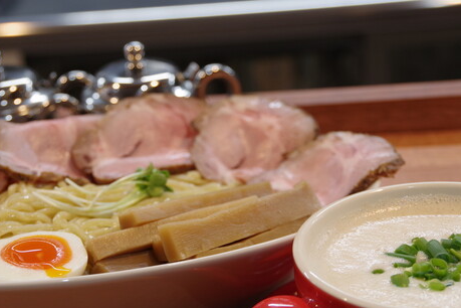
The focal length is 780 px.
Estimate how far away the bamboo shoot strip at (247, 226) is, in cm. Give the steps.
Edge pixels: (161, 245), (318, 200)
Real size: about 7.9 cm
Size in the image = sqrt((318 - 161)^2 + (245 - 200)^2) = 163 px
Depth = focal length * real size / size in the image = 780 * 7.9 / 163 = 37.8 cm
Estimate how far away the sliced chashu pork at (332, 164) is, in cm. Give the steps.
Edge pixels: (275, 190), (379, 136)
Real size: about 7.0 cm
Size in the image = sqrt((379 - 275)^2 + (190 - 136)^2) = 117 px
Depth = focal length * real size / size in the image = 780 * 7.0 / 117 = 46.7 cm
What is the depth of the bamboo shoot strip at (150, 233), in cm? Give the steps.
Edge pixels: (86, 246), (257, 198)
Real size: about 8.6 cm
Size in the image = sqrt((257 - 86)^2 + (246 - 198)^2) = 178 px
Depth = focal length * real size / size in the image = 780 * 8.6 / 178 = 37.7 cm
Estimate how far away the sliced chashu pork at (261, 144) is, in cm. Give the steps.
Edge pixels: (194, 137), (314, 137)
Real size: about 7.9 cm
Size in the image = 314 - 194 = 120 px
Depth = focal length * real size / size in the image = 780 * 7.9 / 120 = 51.4 cm
